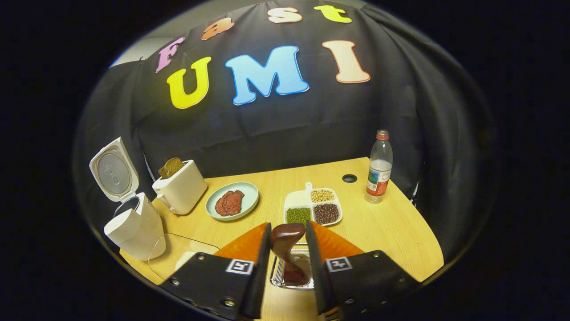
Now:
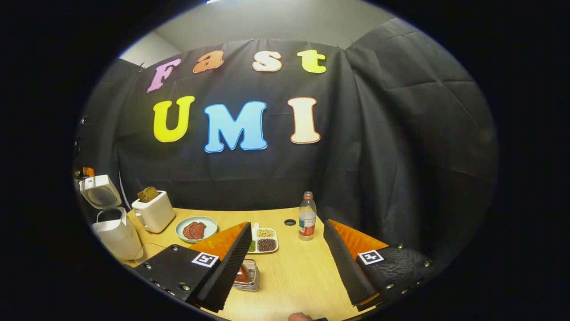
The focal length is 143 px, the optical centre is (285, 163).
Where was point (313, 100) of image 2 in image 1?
[351, 43]
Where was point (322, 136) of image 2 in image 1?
[371, 76]
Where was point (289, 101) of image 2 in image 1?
[324, 44]
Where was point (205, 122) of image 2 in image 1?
[229, 76]
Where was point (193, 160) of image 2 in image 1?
[221, 119]
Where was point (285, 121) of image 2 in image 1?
[324, 62]
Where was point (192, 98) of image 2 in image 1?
[208, 58]
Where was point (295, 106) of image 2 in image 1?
[332, 47]
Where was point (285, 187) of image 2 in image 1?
[338, 136]
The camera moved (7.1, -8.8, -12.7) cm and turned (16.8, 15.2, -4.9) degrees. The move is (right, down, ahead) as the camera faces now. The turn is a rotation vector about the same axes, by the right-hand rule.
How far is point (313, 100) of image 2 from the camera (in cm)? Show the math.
Same point in image 1: (351, 43)
Lens distortion: too large to triangulate
Depth by eye ≈ 75.8 cm
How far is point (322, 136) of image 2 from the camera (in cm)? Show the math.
Same point in image 1: (371, 76)
Lens distortion: too large to triangulate
Depth by eye ≈ 78.2 cm
